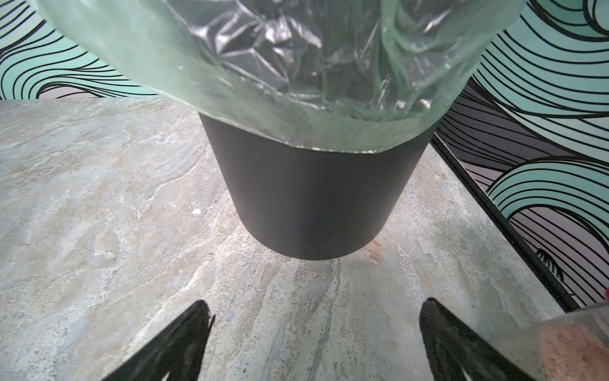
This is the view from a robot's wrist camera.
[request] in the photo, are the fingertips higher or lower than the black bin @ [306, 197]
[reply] Lower
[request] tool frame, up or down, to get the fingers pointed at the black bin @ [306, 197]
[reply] Up
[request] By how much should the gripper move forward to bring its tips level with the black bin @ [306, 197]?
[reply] Approx. 0.057 metres
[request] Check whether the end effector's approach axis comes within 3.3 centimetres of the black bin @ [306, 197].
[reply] Yes
